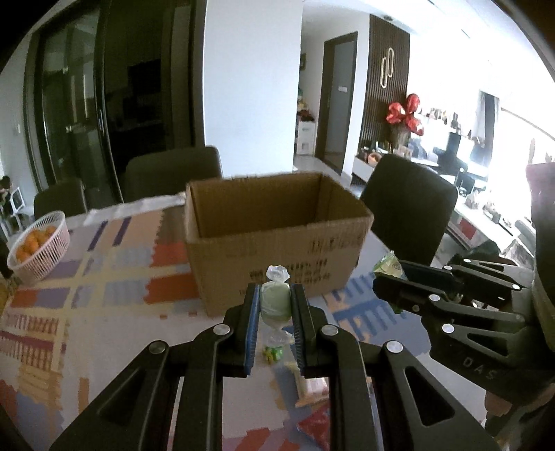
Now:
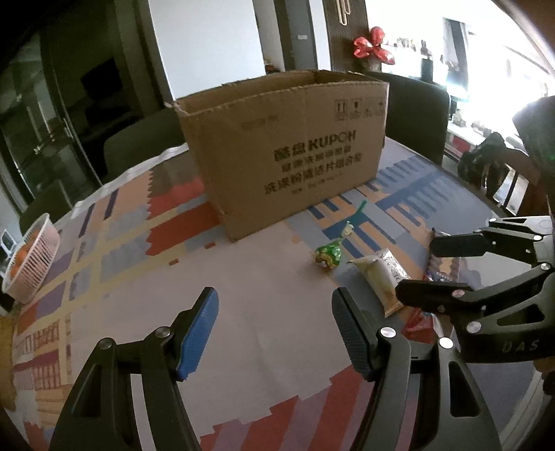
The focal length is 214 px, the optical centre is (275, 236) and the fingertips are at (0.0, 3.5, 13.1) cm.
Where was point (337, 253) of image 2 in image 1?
[278, 355]
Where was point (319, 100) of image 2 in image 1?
[296, 240]
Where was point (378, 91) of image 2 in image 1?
[358, 228]
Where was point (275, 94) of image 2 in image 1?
[258, 236]
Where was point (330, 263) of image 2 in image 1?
[271, 359]
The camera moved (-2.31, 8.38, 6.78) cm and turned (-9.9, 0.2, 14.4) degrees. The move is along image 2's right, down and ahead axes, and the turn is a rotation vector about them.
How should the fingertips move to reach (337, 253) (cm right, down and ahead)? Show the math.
Match in image 1: (278, 355)
Lens distortion: too large to triangulate
Depth by eye ≈ 19.1 cm
Right of the camera ≈ 5.8 cm
Down from the camera ≈ 1.6 cm
From the fingertips = (right, down, depth) - fingertips = (5.8, 1.6, 19.1) - (0.0, 3.5, 13.1) = (5.8, -1.9, 6.0) cm
Would the fingertips close on that exact spot? no
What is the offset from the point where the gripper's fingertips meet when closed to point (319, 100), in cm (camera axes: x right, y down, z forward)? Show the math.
Match in image 1: (296, 240)
Lens distortion: too large to triangulate
Depth by eye ≈ 16.5 cm
Right of the camera ≈ 4.1 cm
Down from the camera ≈ -12.5 cm
From the fingertips = (right, down, depth) - fingertips = (4.1, -12.5, 16.5) - (0.0, 3.5, 13.1) = (4.1, -16.0, 3.4) cm
Would the fingertips close on that exact spot? no
